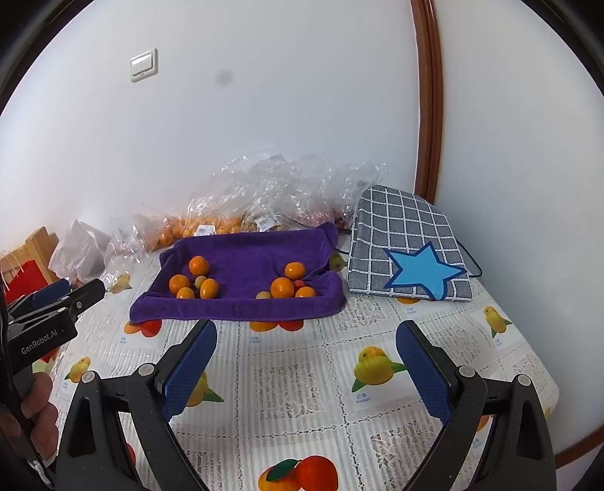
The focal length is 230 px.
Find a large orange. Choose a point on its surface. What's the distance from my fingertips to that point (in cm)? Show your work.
Where the fingertips would meet: pixel (308, 321), depth ~ 12.9 cm
Large orange: pixel (282, 289), depth ~ 35.5 cm
Ahead = object depth - fingertip depth = 35.5 - 12.9 = 22.6 cm
Right of the fingertips ~ -3.8 cm
Down from the fingertips ~ 1.3 cm
Straight-line distance = sqrt(ahead**2 + right**2 + down**2) = sqrt(22.6**2 + (-3.8)**2 + 1.3**2) = 23.0 cm
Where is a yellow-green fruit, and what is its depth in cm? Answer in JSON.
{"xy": [374, 370], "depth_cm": 26.5}
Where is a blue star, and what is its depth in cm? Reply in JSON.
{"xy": [420, 268], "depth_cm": 39.6}
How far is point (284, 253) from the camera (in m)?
0.482
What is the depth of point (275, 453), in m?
0.181
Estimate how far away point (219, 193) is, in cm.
56.6
